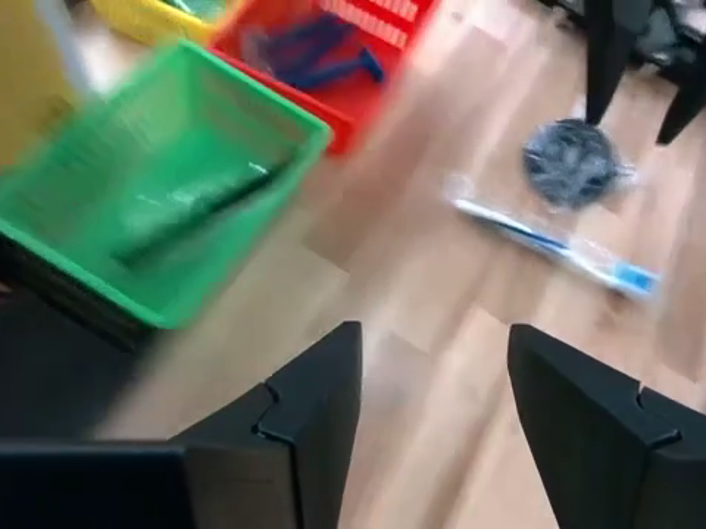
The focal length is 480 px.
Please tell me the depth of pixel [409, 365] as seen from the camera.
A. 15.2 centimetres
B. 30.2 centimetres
B. 30.2 centimetres
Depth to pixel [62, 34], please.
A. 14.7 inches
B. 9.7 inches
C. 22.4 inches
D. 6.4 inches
B. 9.7 inches
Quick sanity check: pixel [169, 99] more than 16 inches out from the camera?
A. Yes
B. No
B. No
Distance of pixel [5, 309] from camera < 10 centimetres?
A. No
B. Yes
A. No
